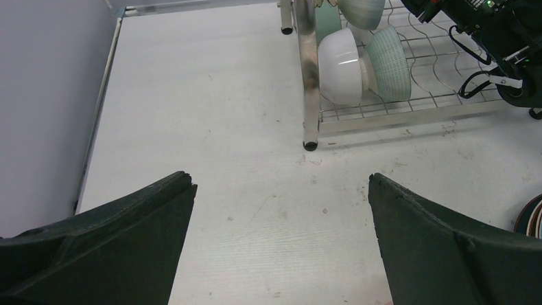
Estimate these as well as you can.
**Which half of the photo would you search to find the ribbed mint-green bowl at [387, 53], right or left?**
right

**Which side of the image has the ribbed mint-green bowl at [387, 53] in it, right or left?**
right

